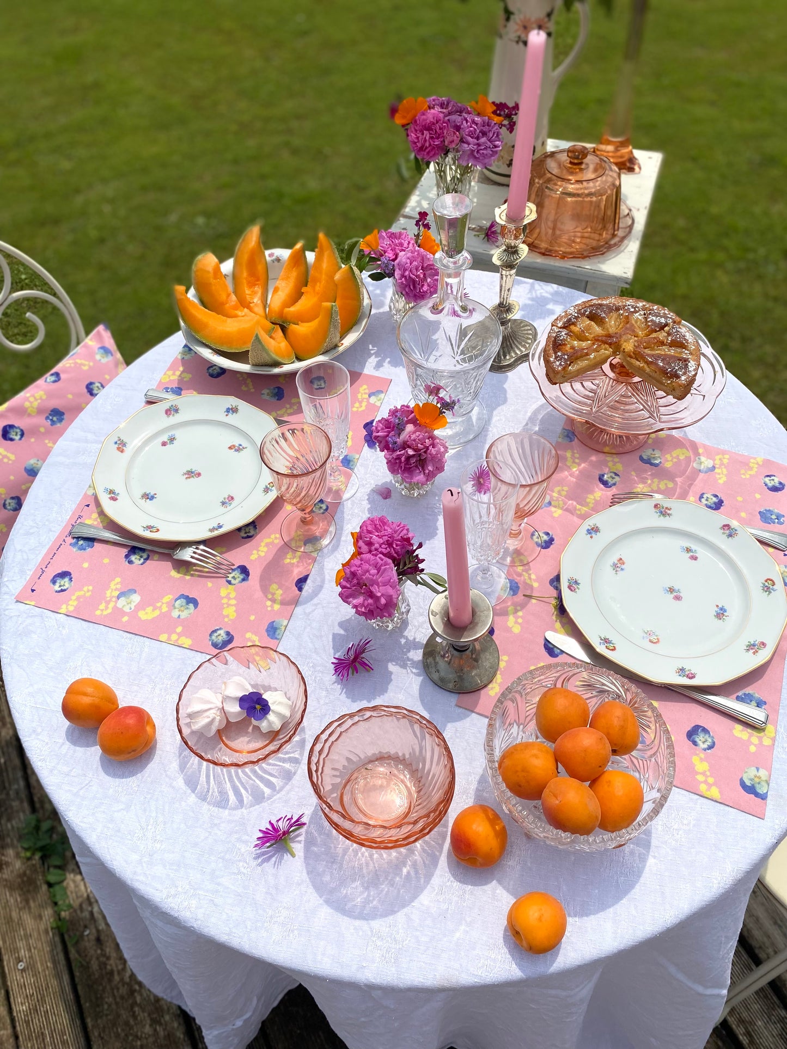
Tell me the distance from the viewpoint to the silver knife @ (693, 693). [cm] 110.5 cm
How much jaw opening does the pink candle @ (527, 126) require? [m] 0.019 m
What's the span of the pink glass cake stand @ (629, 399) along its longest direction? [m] 0.215 m
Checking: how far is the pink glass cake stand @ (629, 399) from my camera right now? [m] 1.328 m
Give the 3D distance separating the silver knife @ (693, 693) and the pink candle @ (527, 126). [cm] 64.4 cm
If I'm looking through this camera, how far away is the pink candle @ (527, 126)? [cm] 120.9 cm
